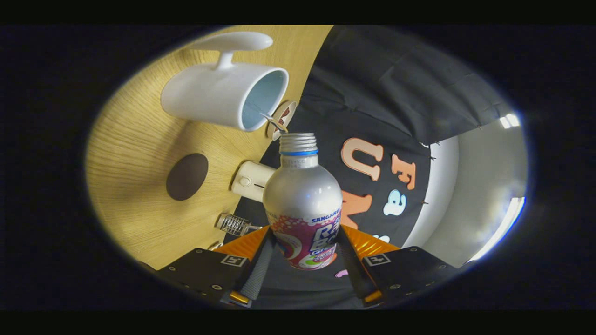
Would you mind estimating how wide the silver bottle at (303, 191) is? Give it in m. 0.059
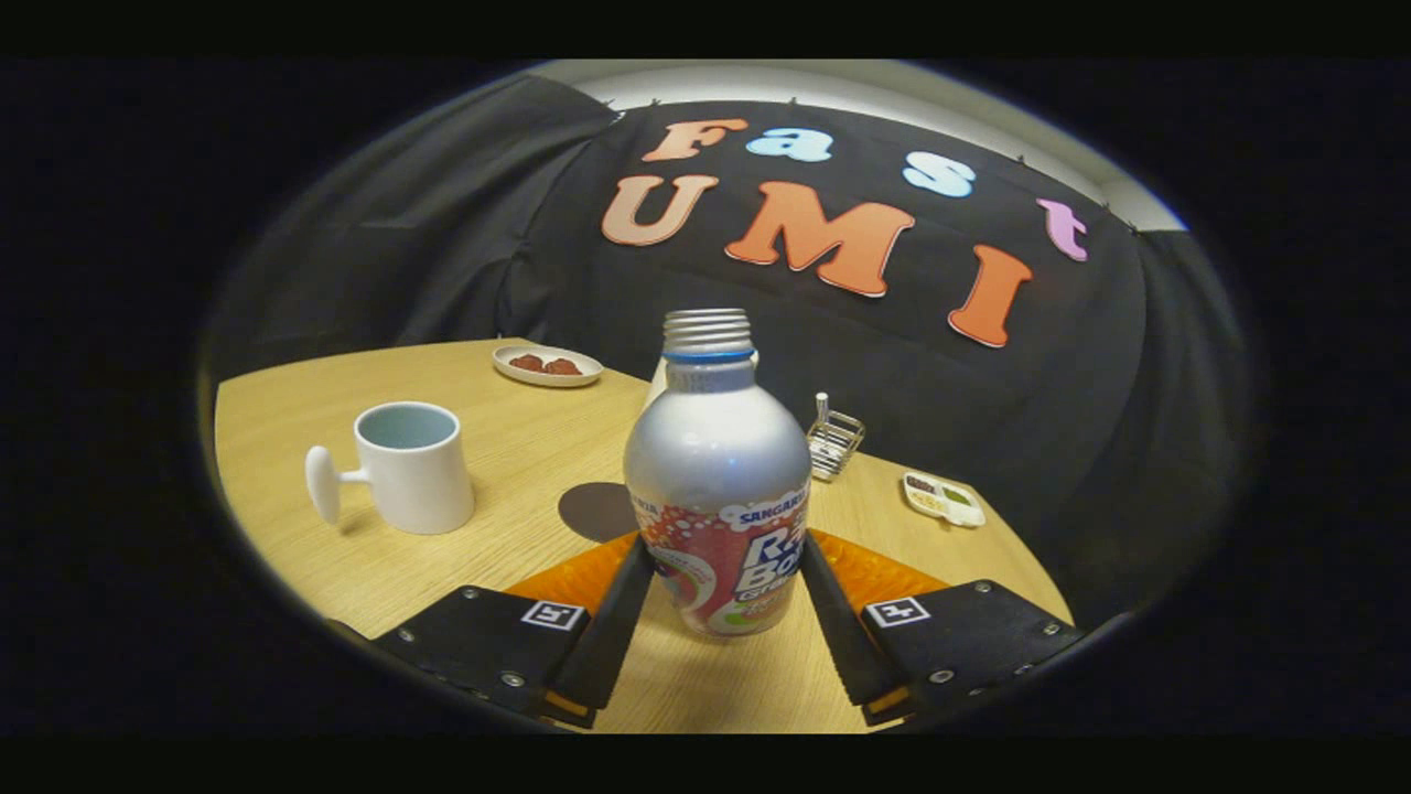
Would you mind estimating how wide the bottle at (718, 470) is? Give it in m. 0.059
